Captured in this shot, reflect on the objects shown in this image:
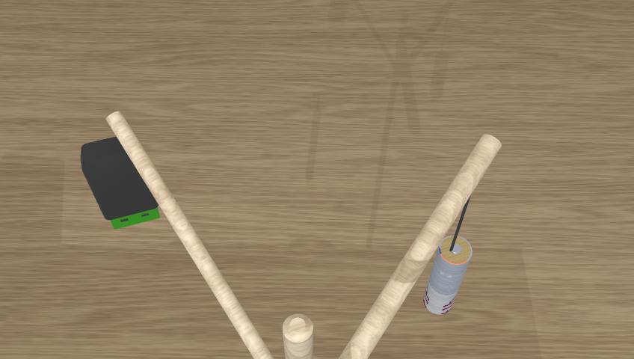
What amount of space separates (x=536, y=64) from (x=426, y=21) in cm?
31.6

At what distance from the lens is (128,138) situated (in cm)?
24.9

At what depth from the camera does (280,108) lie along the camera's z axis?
1678 mm

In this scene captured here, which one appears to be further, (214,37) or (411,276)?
(214,37)

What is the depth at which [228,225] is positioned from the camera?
1481mm

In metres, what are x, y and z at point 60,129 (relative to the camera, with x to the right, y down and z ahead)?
(-0.615, -0.119, 1.635)

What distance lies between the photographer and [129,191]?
277 mm

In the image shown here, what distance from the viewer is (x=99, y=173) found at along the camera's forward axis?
26.3 cm

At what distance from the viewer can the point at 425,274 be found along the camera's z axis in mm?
1415

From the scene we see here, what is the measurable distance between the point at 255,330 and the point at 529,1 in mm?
1858

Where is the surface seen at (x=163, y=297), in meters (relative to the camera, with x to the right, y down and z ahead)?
(-0.312, 0.239, 1.382)

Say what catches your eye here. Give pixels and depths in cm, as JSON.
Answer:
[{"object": "battery", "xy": [447, 274], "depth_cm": 37.7}]

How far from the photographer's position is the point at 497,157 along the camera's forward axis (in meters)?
1.592

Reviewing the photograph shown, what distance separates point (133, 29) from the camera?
183.8 centimetres

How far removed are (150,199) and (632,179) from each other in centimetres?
149.6

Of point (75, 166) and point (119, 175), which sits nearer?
point (119, 175)

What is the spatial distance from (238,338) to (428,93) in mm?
777

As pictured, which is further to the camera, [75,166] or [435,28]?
[435,28]
